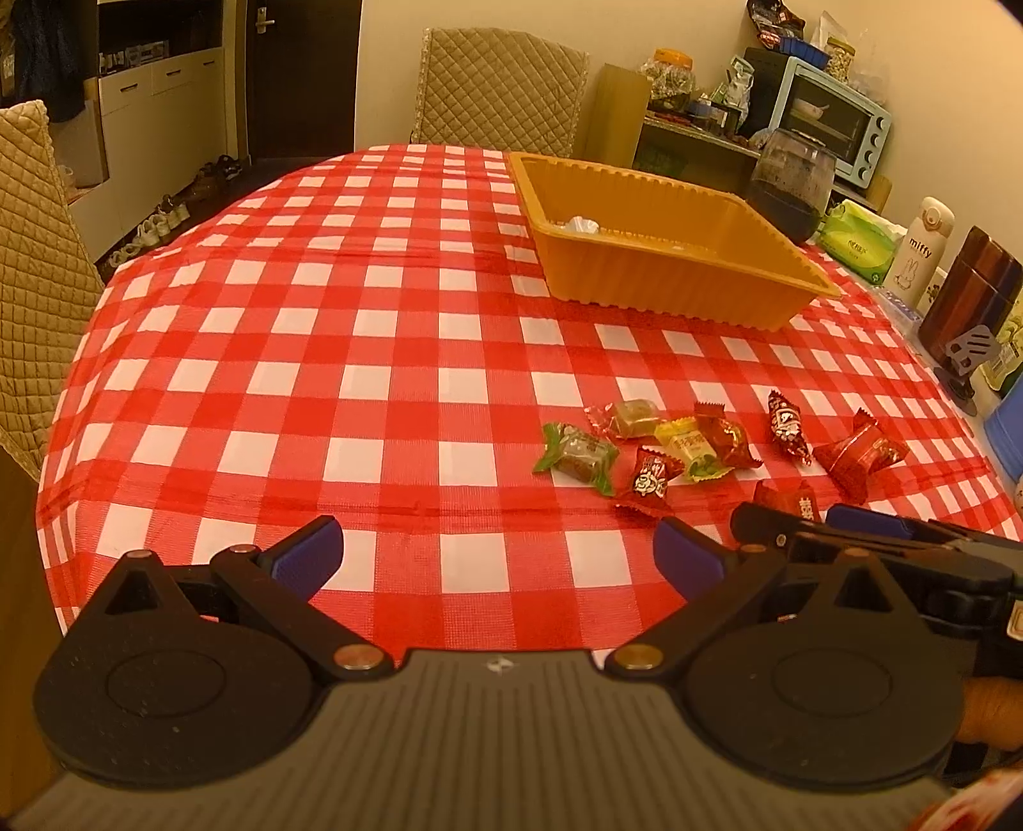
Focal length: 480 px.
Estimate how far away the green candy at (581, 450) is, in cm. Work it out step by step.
Real span ≈ 2.3 cm
Endpoints: (573, 477), (587, 432)
Span in the image = √((587 - 573)² + (477 - 432)²) = 47 px
Distance = focal length · real span / span in the image = 480 · 2.3 / 47 = 23.5 cm
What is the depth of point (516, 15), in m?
1.04
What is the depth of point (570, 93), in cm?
104.8
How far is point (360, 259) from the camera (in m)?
0.35
